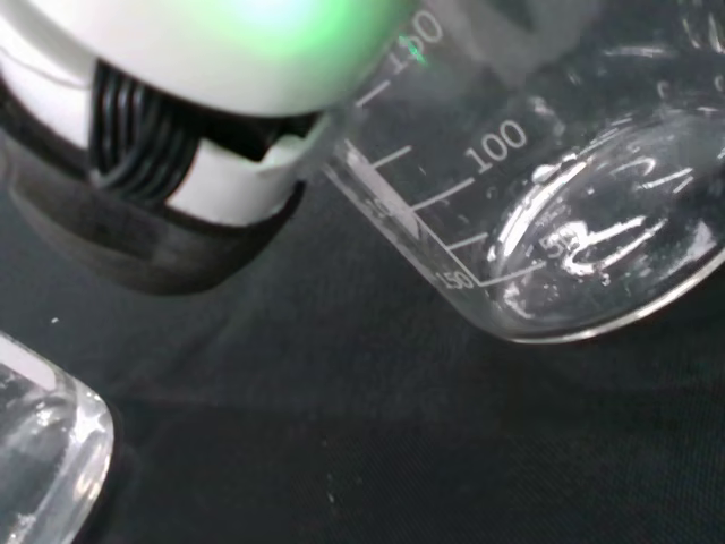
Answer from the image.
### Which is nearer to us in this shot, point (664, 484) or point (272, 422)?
point (664, 484)

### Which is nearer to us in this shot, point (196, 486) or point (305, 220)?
point (196, 486)

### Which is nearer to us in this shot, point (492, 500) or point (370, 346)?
point (492, 500)

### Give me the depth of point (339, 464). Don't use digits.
one hundred thirty-nine millimetres

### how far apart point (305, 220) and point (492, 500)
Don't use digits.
one hundred twelve millimetres

